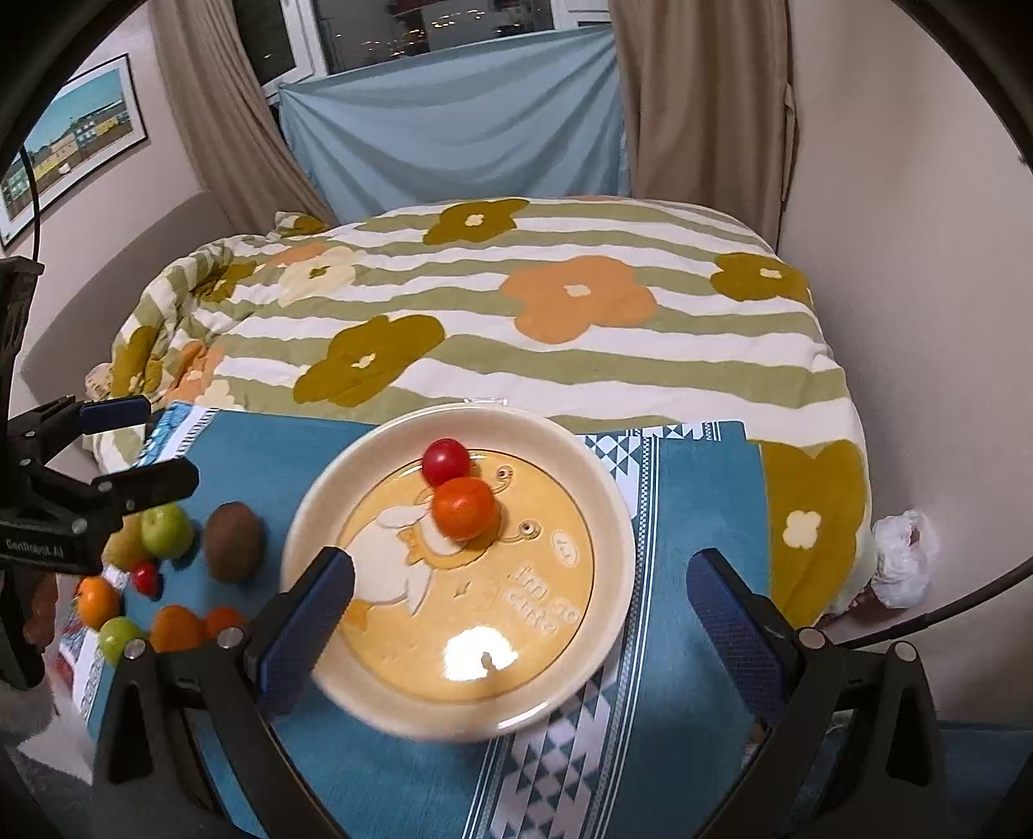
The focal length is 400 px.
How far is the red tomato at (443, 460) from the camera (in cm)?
24.8
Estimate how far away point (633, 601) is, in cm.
19.8
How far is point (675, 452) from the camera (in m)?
0.249
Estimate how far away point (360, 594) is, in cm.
21.6
